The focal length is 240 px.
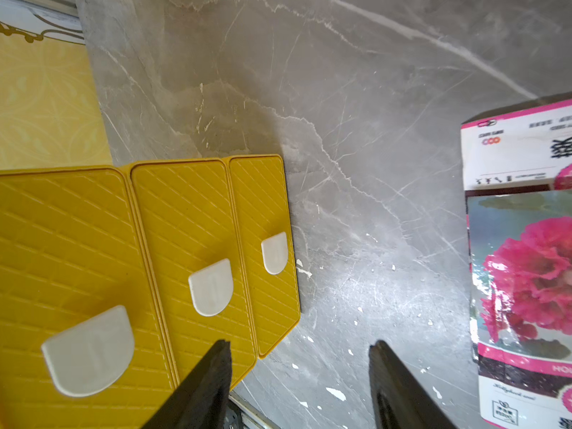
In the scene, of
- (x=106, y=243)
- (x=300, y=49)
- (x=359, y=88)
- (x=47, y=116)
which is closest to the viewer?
(x=106, y=243)

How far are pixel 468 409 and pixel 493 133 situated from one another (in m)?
0.22

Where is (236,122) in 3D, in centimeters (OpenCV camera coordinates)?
(-5.9, -10.5, 29.8)

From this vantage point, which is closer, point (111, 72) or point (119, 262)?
point (119, 262)

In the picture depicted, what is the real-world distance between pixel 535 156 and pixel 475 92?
0.05m

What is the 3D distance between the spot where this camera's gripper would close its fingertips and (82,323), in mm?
115

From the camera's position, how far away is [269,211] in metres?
0.25

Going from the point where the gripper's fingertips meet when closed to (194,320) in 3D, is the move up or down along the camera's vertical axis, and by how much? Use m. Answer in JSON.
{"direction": "down", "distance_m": 0.025}

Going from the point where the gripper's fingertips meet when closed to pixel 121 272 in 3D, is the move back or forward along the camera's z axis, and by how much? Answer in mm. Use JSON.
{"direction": "forward", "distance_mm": 53}

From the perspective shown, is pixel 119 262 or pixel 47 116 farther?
pixel 47 116

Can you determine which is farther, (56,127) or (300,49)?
(56,127)

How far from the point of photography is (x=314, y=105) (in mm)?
231

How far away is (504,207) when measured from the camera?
0.15m

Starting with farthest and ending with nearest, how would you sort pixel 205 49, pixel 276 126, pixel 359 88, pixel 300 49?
pixel 205 49 → pixel 276 126 → pixel 300 49 → pixel 359 88

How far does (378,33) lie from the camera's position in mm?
185

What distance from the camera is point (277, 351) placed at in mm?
346

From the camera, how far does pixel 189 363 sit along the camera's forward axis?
0.18 meters

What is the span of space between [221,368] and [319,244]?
18.3 centimetres

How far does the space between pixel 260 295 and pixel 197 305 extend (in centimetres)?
7.3

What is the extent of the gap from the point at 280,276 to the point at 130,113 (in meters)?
0.42

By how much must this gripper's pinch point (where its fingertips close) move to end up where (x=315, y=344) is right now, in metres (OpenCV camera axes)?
(0.033, 0.099, 0.202)

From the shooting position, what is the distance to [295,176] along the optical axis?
10.28 inches

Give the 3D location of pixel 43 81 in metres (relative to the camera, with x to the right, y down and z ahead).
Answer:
(-0.501, -0.256, 0.516)

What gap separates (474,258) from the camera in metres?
0.17

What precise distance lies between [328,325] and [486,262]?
17.0cm

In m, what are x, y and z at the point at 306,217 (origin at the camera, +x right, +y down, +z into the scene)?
(0.024, 0.003, 0.262)

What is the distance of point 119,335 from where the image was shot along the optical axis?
0.14 metres
